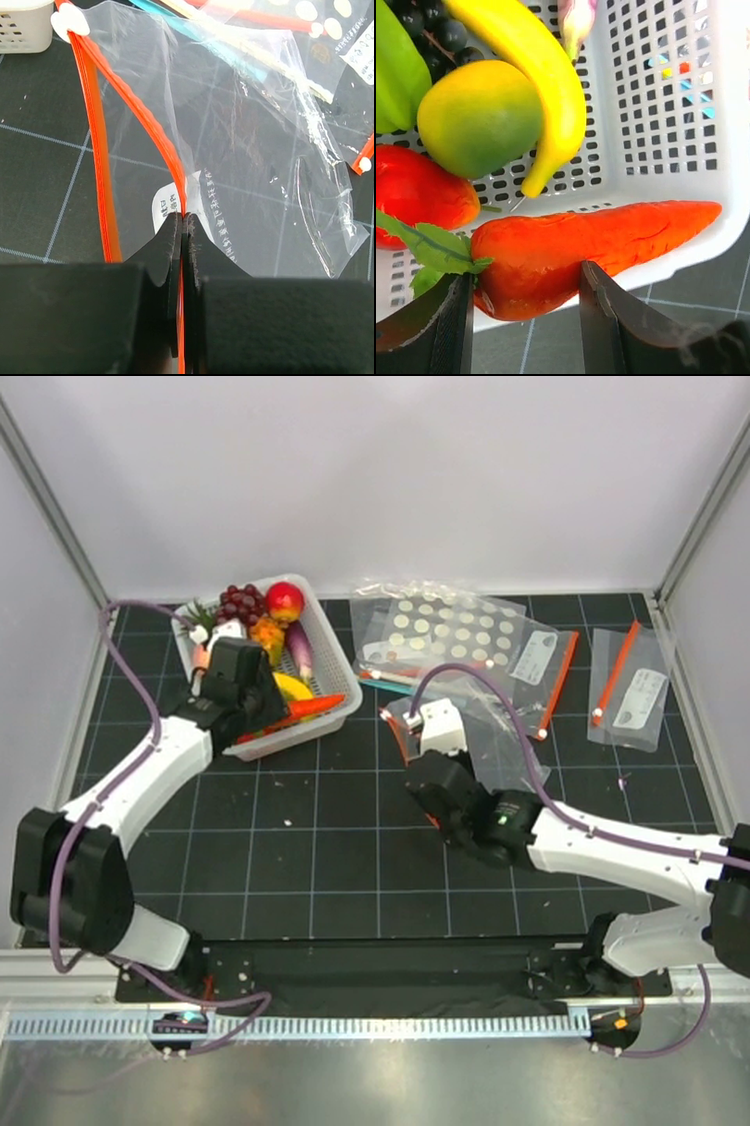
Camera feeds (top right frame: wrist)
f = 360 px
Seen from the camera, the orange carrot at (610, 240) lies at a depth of 150 millimeters.
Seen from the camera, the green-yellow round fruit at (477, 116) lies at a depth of 191 millimeters.
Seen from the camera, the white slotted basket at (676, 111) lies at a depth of 217 millimeters.
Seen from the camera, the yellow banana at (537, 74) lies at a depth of 234 millimeters.
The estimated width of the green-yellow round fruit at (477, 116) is 71 millimeters.
